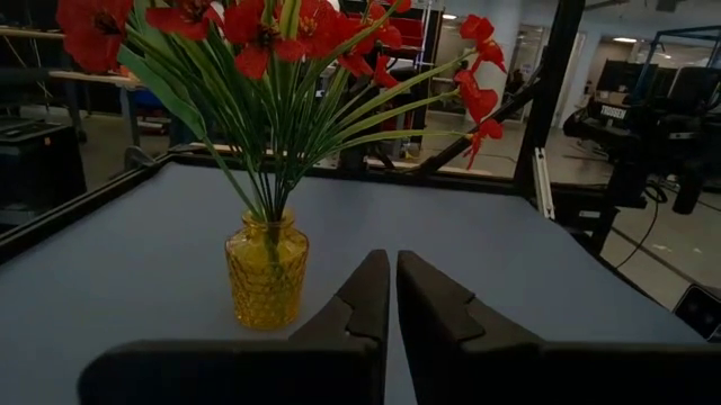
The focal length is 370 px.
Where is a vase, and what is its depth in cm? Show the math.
Location: (266, 249)
Edges: (230, 272), (304, 268)
Size in pixels = √((304 − 230)² + (272 − 268)²) = 74 px
Physical size ≈ 6.4 cm
Distance from the camera = focal length × physical size / size in pixels = 370 × 6.4 / 74 = 32.0 cm
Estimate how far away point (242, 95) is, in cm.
20.8
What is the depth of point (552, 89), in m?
0.696
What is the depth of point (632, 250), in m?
2.792
